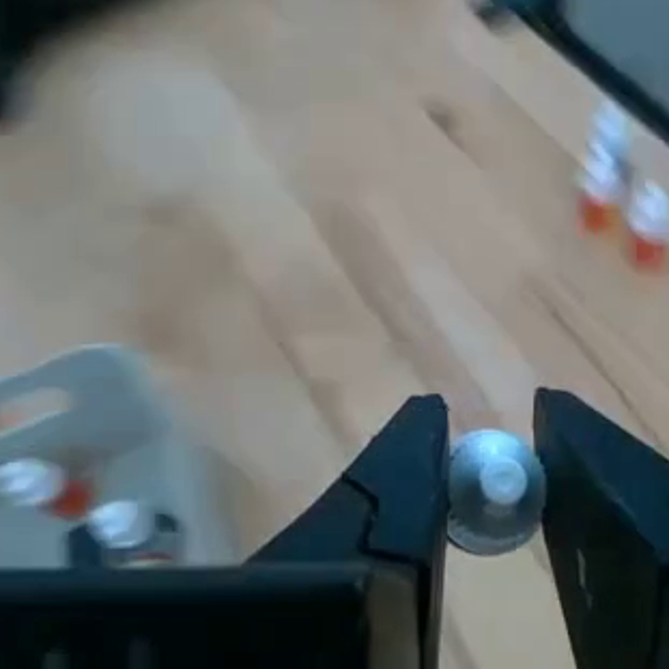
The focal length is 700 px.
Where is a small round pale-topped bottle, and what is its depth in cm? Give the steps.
Position in the image: (491, 491)
Edges: (496, 429), (496, 556)
Span in pixels = 556 − 429 = 127 px
Actual span ≈ 1.7 cm
Depth = focal length × actual span ÷ span in pixels = 700 × 1.7 ÷ 127 = 9.4 cm
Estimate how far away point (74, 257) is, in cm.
41.0
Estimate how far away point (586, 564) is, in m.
0.08
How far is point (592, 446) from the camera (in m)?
0.08
